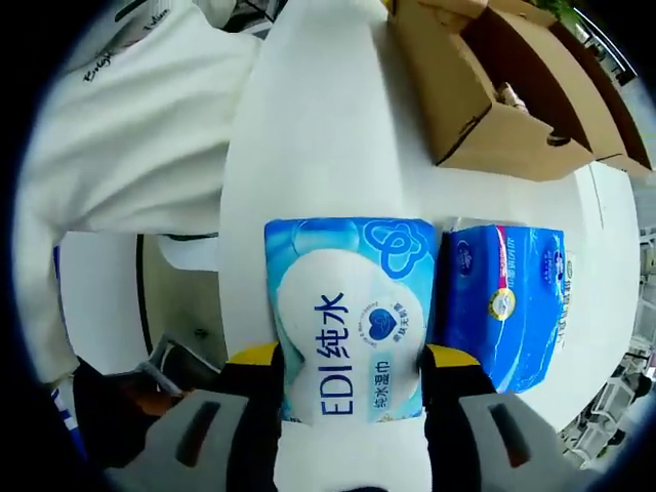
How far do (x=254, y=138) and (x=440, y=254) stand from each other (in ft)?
0.627

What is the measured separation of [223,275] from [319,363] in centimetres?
11.3

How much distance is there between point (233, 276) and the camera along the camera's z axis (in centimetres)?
16.1

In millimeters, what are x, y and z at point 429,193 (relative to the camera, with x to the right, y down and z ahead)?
(70, -47, 165)

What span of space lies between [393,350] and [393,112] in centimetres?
19.5

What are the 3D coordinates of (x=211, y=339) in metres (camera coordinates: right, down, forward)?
(-0.677, 0.456, 0.864)

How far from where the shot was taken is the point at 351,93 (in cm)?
17.2

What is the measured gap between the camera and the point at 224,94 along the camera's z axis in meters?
0.165

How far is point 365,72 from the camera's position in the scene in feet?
0.571

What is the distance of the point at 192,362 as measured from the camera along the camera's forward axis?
50.3cm

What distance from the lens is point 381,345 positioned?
0.333ft

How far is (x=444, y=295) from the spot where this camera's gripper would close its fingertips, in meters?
0.070

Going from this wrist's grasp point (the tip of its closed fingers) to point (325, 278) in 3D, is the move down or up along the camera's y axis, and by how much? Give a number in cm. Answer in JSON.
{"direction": "up", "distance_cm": 4.1}

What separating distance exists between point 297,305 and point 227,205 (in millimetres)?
119

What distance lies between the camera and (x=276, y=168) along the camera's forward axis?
16.6 cm

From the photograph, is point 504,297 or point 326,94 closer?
point 504,297

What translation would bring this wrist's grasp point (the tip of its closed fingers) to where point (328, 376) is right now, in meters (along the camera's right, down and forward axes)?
(-0.021, 0.012, -0.027)

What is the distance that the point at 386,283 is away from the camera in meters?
0.104

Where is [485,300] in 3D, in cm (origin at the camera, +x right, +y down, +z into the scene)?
(8.1, 3.0, 10.4)

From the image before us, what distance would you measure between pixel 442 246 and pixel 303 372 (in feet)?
0.435

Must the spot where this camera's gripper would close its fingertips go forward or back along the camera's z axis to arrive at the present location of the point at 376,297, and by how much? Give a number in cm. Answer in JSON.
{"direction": "back", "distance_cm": 2.4}

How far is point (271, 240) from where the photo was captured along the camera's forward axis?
11.1 cm

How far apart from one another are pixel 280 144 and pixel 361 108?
0.082 meters

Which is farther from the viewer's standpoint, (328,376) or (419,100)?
(419,100)

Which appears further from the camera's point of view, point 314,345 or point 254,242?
point 254,242
